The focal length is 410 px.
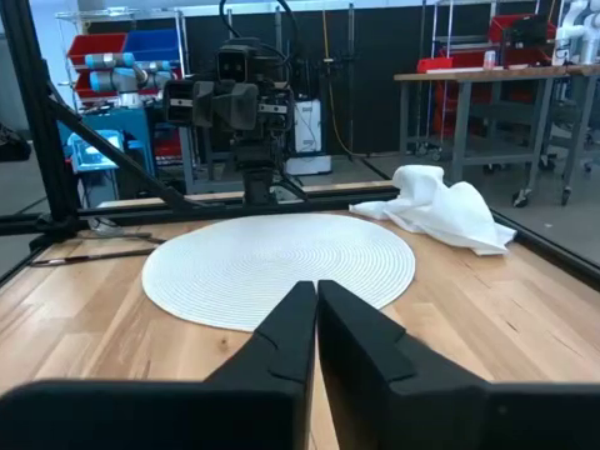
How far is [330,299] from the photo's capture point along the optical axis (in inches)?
3.59

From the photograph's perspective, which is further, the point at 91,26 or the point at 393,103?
the point at 393,103

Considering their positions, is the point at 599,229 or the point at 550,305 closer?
the point at 550,305

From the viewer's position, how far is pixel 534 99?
3347mm

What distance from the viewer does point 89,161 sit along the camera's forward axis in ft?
7.739

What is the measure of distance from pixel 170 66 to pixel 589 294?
3647 mm

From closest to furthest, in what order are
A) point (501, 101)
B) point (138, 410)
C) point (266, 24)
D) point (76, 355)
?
point (138, 410), point (76, 355), point (501, 101), point (266, 24)

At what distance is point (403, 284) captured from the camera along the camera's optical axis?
0.493m

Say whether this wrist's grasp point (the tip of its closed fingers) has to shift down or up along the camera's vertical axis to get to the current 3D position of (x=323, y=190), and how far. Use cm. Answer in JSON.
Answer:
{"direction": "up", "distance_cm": 8.9}

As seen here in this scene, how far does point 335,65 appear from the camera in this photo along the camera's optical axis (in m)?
4.356

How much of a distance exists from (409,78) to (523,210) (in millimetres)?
1405

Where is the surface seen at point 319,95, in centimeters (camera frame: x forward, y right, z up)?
(443.5, 20.2, 141.0)

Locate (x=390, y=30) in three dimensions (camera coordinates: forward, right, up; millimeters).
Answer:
(4381, 959, 2078)

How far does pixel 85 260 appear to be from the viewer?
23.35 inches

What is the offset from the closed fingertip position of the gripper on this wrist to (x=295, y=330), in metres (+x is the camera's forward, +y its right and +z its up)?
(-0.036, -0.005, 0.000)

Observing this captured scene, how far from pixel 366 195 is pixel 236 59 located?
36.9 centimetres

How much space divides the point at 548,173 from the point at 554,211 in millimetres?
1105

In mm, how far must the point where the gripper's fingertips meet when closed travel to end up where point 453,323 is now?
352

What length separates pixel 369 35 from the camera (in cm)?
436.6

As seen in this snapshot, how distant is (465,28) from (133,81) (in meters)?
3.689

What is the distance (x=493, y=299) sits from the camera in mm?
457

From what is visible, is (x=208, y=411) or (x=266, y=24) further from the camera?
(x=266, y=24)

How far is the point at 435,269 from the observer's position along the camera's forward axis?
0.531 meters

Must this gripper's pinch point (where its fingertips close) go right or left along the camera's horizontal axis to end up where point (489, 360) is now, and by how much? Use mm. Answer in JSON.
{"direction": "right", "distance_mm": 162}

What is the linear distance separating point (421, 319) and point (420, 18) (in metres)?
4.723

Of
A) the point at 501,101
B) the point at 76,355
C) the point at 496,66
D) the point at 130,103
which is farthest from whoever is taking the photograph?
the point at 501,101

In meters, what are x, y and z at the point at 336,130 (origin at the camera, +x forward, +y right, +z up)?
(4.530, 0.399, 1.047)
